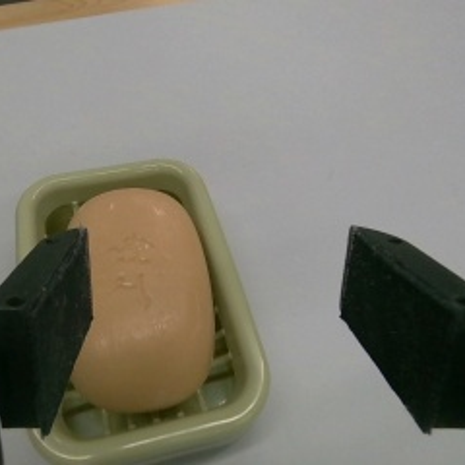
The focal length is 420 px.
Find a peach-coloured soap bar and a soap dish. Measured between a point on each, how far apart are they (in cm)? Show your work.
Peach-coloured soap bar: at (142, 365), depth ≈ 14.1 cm
Soap dish: at (155, 444), depth ≈ 13.5 cm
Difference across the image ≈ 2.4 cm
Depth difference = 14.1 - 13.5 = 0.6 cm
Distance = √(difference across the image² + depth difference²) = √(2.4² + 0.6²) = 2.5 cm
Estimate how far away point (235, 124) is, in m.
0.26
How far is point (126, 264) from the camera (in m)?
0.16
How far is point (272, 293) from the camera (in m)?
0.20
